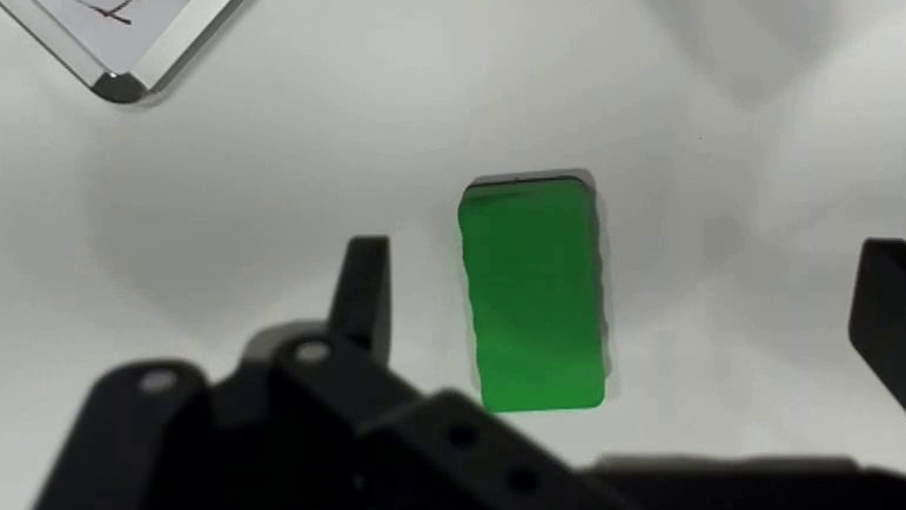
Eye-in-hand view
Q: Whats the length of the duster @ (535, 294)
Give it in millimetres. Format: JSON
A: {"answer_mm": 108}
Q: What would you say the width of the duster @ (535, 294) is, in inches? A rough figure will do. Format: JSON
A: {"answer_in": 2}
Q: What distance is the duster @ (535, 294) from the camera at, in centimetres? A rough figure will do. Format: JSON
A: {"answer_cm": 37}
